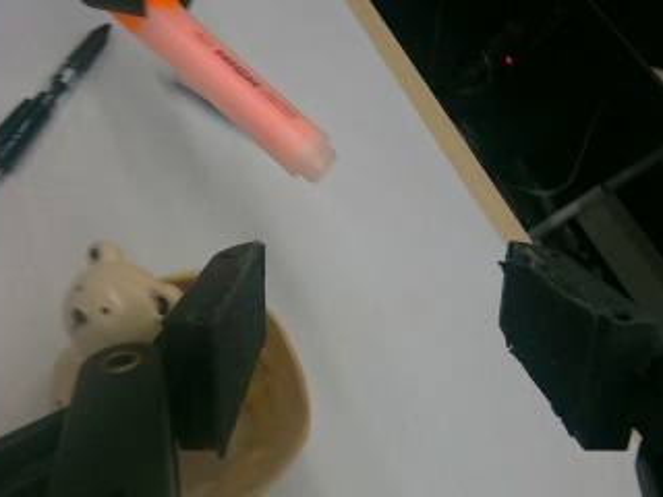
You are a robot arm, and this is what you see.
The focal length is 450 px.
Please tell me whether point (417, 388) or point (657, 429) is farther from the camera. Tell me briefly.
The farther one is point (417, 388).
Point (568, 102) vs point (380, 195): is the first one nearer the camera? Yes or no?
no
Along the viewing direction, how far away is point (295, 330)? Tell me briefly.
That's 0.26 m.
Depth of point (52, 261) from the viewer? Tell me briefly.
About 0.21 m from the camera.
